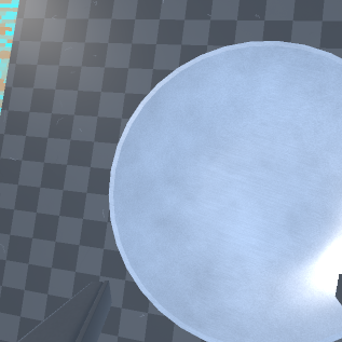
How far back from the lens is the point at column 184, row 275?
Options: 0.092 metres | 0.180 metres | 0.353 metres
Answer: 0.180 metres
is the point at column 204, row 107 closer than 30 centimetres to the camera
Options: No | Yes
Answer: Yes
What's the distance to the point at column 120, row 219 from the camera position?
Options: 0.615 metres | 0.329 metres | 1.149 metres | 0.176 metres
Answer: 0.176 metres
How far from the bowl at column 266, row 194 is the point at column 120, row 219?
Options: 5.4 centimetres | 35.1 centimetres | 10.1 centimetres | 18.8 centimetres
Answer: 10.1 centimetres
